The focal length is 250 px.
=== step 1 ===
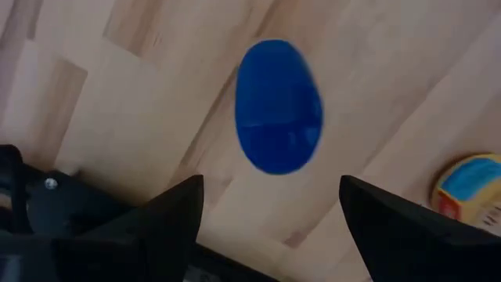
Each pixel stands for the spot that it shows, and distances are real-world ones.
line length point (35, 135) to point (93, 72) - 8cm.
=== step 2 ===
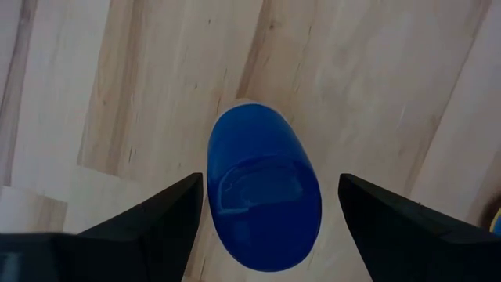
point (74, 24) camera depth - 16cm.
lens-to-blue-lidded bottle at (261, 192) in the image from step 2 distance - 8cm.
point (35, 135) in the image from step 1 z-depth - 21cm.
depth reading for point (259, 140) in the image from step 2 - 9cm.
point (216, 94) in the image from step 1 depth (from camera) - 20cm.
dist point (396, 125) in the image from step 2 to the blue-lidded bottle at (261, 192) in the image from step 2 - 13cm.
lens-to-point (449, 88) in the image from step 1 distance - 20cm.
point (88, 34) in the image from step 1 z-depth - 18cm.
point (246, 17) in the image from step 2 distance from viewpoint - 16cm.
